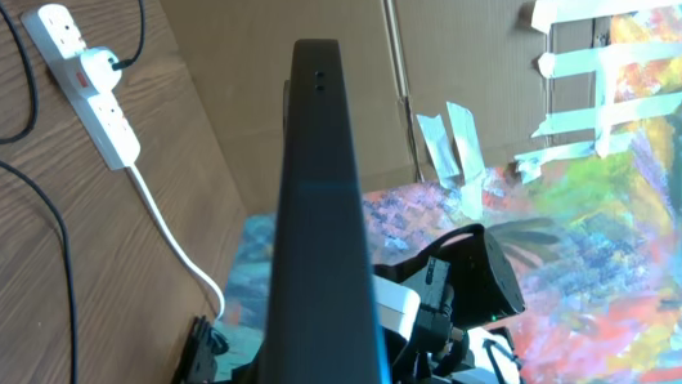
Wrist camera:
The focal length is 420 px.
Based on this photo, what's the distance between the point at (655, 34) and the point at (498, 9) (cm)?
about 33.5 cm

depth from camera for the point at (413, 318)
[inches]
about 7.4 in

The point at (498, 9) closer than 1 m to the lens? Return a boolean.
true

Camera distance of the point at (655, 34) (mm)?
about 883 mm

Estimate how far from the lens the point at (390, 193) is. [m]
about 1.064 m

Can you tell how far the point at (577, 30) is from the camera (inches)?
about 34.4 in

